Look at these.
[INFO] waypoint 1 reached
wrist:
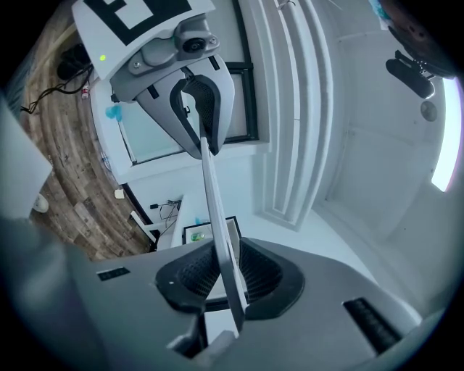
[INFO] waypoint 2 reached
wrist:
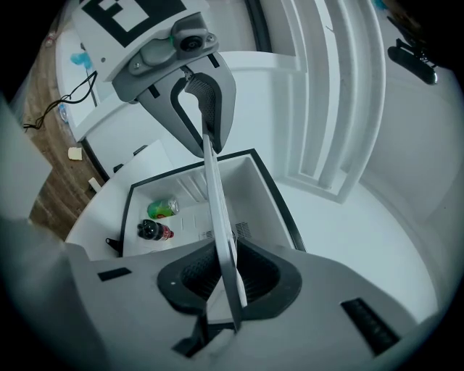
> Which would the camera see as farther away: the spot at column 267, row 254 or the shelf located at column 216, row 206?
shelf located at column 216, row 206
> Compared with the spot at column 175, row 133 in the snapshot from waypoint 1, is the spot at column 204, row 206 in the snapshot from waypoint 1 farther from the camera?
Yes.
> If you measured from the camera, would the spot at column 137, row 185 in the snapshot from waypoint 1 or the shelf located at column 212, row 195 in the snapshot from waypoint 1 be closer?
shelf located at column 212, row 195 in the snapshot from waypoint 1
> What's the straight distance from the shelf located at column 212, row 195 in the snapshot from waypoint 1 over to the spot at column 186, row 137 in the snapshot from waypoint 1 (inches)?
2.8
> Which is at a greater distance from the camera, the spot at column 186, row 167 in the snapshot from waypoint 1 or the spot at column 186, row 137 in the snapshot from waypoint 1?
spot at column 186, row 167 in the snapshot from waypoint 1
